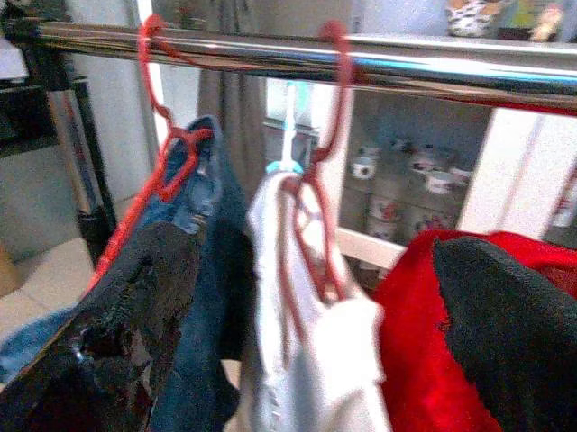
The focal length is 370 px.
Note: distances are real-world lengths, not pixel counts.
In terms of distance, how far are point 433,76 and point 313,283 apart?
130 mm

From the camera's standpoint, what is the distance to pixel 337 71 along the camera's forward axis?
0.574 feet

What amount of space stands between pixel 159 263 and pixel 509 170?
2.068ft

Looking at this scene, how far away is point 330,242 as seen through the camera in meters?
0.221

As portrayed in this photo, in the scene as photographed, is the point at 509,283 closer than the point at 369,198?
Yes

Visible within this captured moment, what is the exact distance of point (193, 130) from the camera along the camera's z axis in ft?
0.967

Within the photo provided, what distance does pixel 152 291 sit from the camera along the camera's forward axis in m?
0.073

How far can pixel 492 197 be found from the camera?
60.6 centimetres

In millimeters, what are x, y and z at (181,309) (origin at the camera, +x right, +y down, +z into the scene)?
(-27, 24, 90)

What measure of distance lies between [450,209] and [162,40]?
0.689 m

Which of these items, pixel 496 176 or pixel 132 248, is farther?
pixel 496 176

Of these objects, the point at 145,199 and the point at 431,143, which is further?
the point at 431,143

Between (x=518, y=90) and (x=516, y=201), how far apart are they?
0.531 metres

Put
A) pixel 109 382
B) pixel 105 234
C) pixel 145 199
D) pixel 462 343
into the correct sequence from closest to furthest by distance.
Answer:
pixel 109 382 < pixel 462 343 < pixel 145 199 < pixel 105 234

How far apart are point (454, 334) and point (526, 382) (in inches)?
0.90

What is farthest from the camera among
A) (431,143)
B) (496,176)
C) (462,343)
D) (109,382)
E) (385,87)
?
(431,143)

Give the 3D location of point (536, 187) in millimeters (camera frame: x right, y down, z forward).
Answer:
(387, -39, 569)

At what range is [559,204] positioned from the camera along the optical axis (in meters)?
0.637

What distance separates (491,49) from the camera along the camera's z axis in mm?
145

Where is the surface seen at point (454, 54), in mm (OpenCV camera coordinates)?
(67, -65, 148)

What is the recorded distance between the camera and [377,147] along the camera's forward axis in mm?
879

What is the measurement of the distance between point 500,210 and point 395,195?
0.254 m

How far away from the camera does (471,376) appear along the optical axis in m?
0.083
